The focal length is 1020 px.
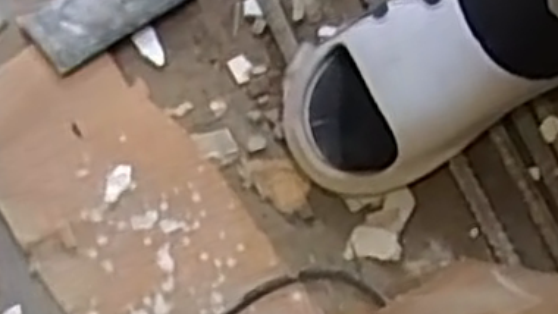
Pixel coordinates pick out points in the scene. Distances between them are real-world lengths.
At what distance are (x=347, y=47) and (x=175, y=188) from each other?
5.72 inches

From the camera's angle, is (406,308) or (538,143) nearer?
(406,308)

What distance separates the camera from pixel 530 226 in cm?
64.7

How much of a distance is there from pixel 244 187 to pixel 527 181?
0.609 feet

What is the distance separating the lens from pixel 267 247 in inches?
25.76

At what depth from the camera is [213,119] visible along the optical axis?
2.268 ft

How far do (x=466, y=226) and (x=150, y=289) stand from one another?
0.205 m

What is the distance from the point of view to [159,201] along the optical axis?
2.193 ft

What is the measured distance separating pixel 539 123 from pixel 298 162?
0.534ft

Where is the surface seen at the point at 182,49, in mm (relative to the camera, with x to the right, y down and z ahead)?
(-67, -75, 710)

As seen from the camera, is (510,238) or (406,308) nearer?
(406,308)

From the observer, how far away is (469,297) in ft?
1.778

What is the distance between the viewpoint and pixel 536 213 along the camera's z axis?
64.9 centimetres

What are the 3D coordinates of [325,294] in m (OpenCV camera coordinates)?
(0.029, 0.087, 0.646)

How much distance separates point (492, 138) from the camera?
66.5 centimetres

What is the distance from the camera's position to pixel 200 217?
66.5cm

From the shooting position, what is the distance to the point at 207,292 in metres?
0.646

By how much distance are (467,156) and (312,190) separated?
0.105 metres

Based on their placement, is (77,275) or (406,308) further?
(77,275)

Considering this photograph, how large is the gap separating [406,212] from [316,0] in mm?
167

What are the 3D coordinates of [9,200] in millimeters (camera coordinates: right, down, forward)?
(-173, 28, 669)
